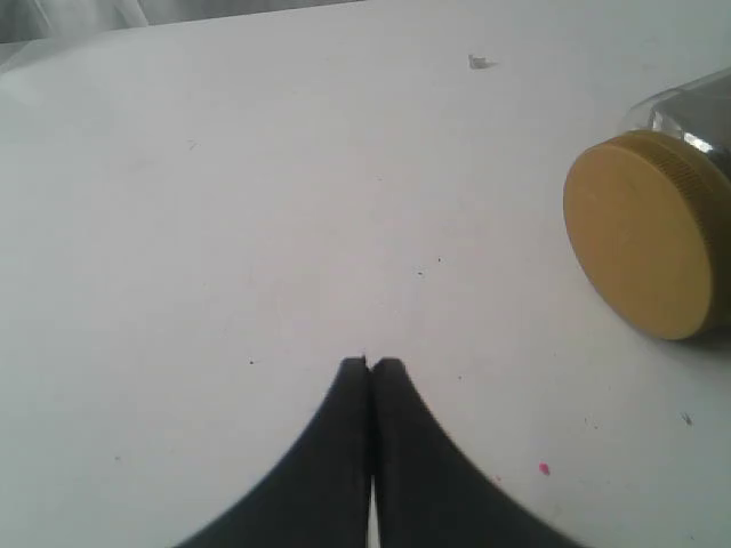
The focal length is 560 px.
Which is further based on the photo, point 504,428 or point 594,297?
point 594,297

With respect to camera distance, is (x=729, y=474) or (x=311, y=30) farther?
(x=311, y=30)

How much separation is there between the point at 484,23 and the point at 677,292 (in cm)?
42.5

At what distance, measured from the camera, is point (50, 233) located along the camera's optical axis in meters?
0.40

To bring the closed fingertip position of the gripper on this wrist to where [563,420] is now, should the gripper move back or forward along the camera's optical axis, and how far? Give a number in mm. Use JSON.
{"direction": "forward", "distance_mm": 122}

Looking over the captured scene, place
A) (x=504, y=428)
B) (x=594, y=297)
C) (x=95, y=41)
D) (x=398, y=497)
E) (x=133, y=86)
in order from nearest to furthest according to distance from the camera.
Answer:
(x=398, y=497) → (x=504, y=428) → (x=594, y=297) → (x=133, y=86) → (x=95, y=41)

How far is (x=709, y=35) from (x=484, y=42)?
0.19m

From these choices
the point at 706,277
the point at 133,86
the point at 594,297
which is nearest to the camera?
the point at 706,277

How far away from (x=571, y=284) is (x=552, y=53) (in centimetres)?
28.4

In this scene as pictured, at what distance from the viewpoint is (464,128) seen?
42.8cm

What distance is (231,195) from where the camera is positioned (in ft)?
1.33

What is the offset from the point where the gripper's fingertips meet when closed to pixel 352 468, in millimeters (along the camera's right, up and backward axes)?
(-3, 2, 43)

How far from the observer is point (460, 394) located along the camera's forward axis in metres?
0.26

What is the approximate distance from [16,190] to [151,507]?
1.078 ft

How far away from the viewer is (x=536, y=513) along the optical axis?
21.6 cm

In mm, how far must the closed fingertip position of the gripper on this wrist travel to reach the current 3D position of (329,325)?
181

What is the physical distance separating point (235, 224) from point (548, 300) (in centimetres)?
20.6

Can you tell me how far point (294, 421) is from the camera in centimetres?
25.9

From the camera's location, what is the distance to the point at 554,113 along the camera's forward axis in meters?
0.42

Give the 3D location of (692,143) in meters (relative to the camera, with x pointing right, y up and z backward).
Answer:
(0.129, 0.041, -0.223)

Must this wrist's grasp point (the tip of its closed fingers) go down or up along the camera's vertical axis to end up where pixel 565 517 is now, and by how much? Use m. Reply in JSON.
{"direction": "down", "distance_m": 0.069}

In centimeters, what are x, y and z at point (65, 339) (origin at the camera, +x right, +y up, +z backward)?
(-16.8, -5.1, -32.0)

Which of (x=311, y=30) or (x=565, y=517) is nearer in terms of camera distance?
(x=565, y=517)

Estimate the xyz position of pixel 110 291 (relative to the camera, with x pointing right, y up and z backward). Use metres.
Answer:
(-0.154, -0.026, -0.345)

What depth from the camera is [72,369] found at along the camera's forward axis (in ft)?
0.99

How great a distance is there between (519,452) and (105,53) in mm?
667

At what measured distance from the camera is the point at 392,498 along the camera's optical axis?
7.0 centimetres
